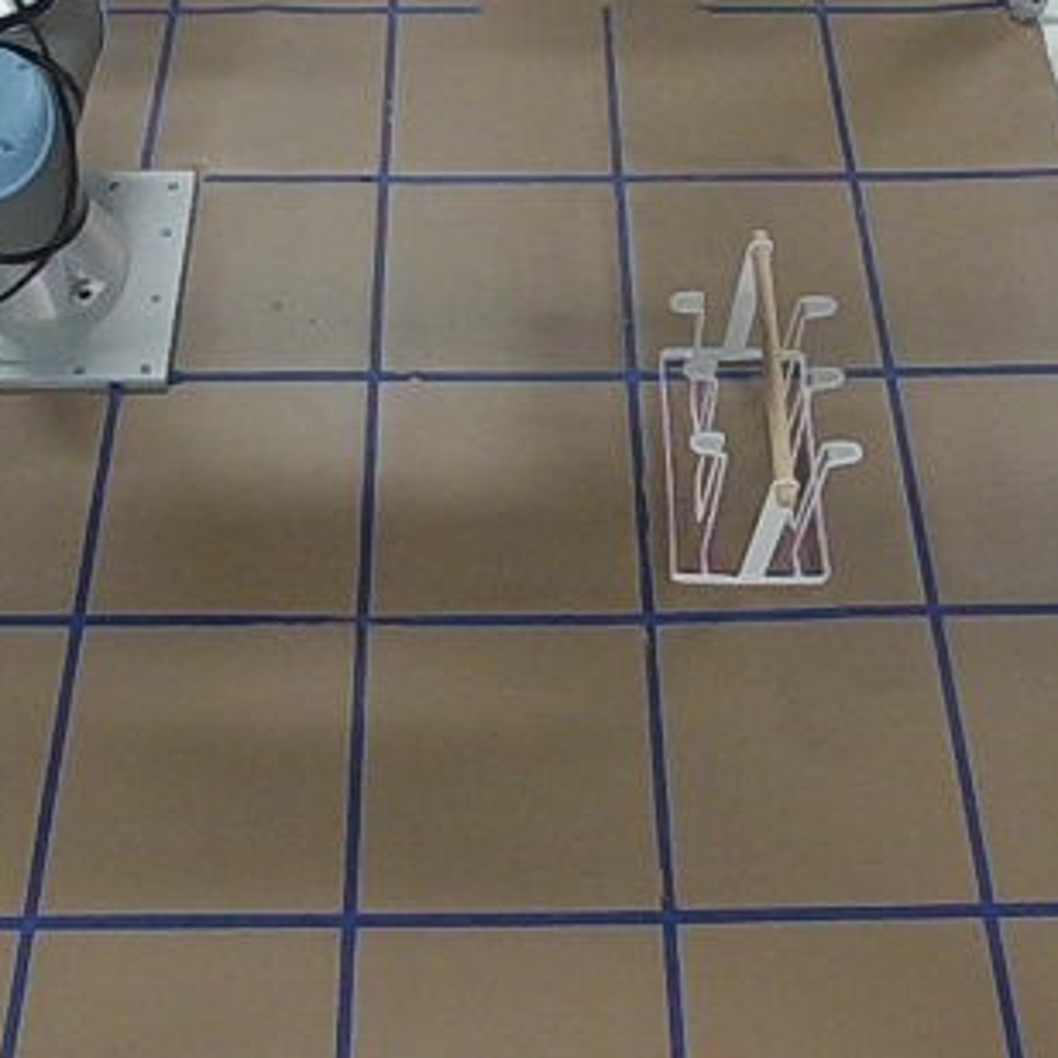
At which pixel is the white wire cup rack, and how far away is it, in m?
(743, 462), 1.126 m
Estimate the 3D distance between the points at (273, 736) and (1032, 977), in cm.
59.4
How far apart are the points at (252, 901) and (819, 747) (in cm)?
45.4
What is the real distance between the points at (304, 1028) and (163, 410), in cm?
54.4
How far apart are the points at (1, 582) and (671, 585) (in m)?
0.57
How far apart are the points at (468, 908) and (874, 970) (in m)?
0.30
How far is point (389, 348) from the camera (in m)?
1.19
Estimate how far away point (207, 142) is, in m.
1.31
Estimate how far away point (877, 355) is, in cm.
118.3
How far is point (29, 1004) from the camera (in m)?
0.92
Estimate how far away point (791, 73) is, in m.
1.36
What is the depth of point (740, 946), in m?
0.93
